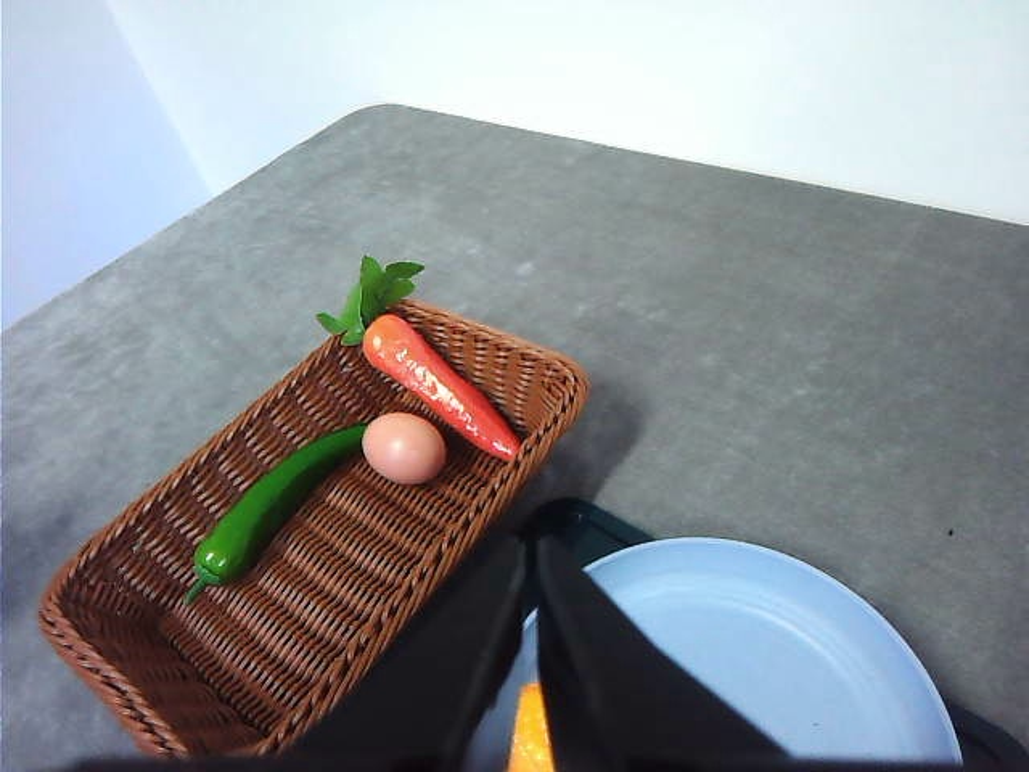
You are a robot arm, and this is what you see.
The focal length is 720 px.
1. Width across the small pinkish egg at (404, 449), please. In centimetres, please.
5.3 centimetres
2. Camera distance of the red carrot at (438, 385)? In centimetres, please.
46.6 centimetres
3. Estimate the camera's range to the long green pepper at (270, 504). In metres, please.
0.440 metres
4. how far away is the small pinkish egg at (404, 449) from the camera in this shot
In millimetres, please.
438 millimetres
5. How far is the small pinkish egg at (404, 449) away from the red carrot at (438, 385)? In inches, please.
2.0 inches
